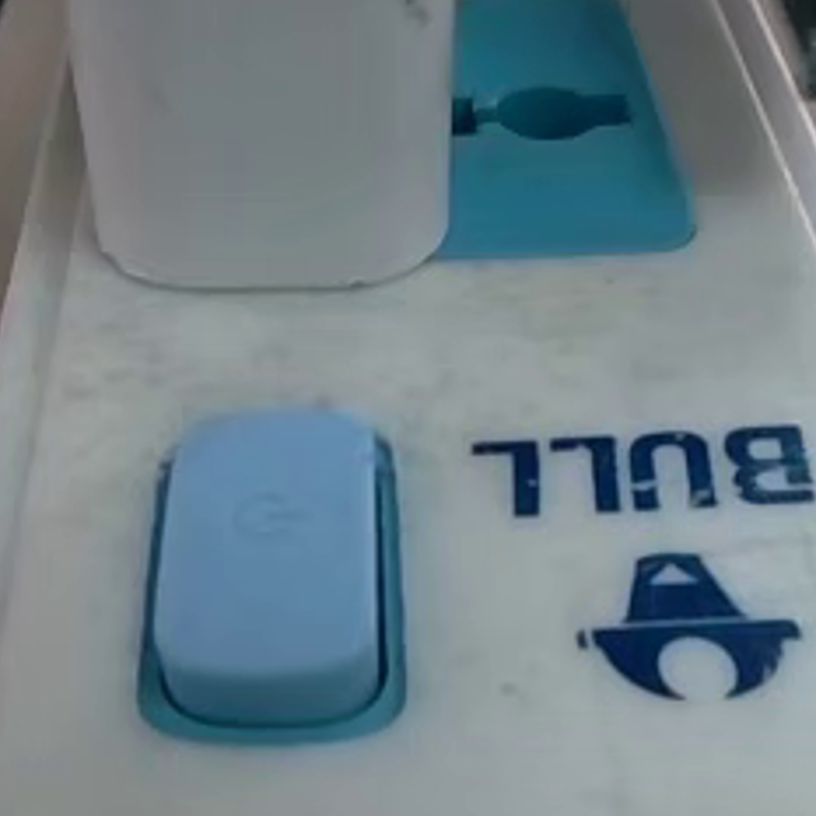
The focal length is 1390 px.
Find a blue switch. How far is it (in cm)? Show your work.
Location: (278, 572)
Edge pixels: (148, 576), (400, 576)
Size in the image = 400 − 148 = 252 px
True size ≈ 1.3 cm
Depth = focal length × true size ÷ size in the image = 1390 × 1.3 ÷ 252 = 7.2 cm
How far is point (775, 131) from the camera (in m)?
0.10
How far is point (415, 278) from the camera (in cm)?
8.7
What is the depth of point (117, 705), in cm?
6.7
